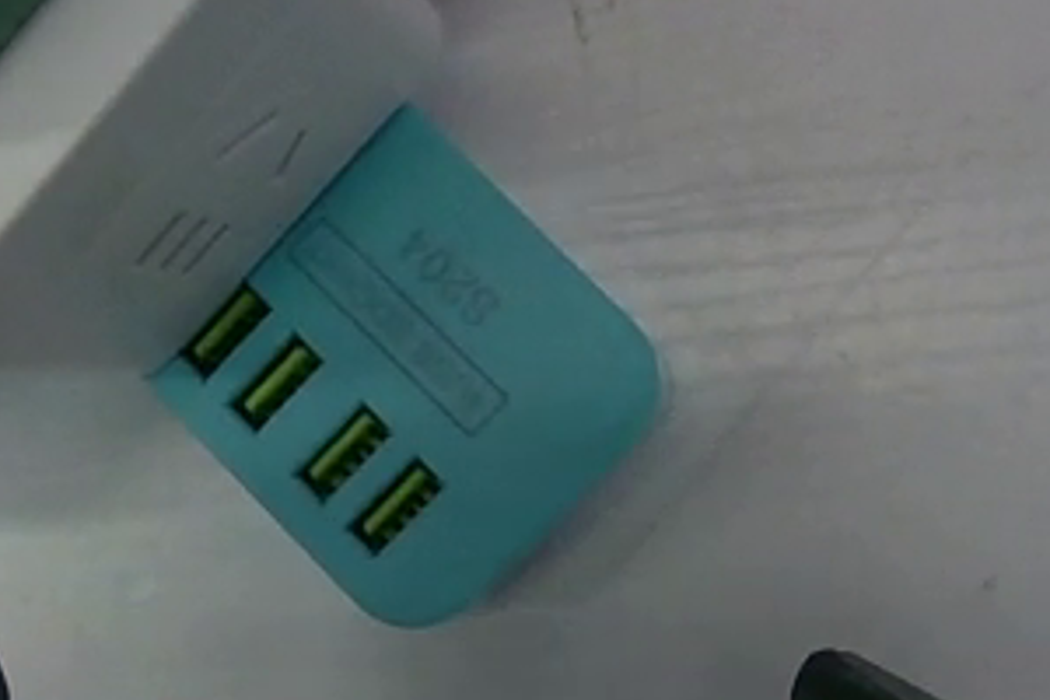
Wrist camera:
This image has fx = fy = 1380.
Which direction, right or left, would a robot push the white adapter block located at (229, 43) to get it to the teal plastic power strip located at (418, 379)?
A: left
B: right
B
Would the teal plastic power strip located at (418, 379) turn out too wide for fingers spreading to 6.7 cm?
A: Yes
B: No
B
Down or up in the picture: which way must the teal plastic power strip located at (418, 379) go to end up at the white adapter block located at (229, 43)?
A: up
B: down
A
